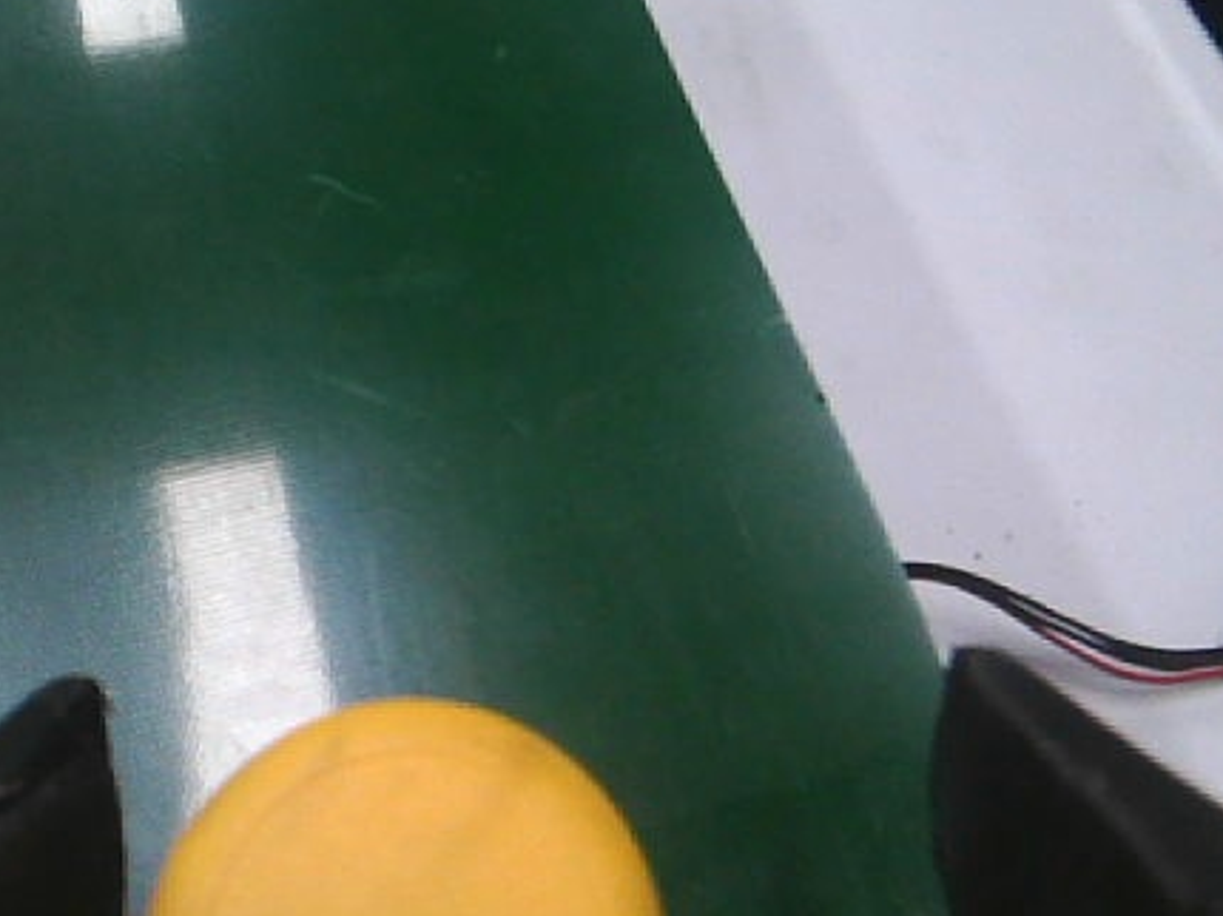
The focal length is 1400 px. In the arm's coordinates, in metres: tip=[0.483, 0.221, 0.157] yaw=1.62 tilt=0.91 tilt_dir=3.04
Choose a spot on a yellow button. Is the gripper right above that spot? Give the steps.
Yellow button: pixel (405, 911)
Where the gripper would land: (550, 773)
Error right in the picture: about -0.012 m
Error up in the picture: about -0.011 m
Picture right, in the arm's axes = (cos(yaw), sin(yaw)) = (cos(1.62), sin(1.62)) = (-0.049, 0.999)
Picture up, in the arm's axes = (-sin(yaw), cos(yaw)) = (-0.999, -0.049)
Move = error right * picture right + error up * picture up = -0.012 * (-0.049, 0.999) + (-0.011) * (-0.999, -0.049) = (0.012, -0.011) m
Target = tip + move = (0.483, 0.221) + (0.012, -0.011) = (0.495, 0.210) m
Distance to move = sqrt(0.012^2 + (-0.011)^2) = 0.016 m
Lined up (within 0.02 m)? 0.016 < 0.02, so yes
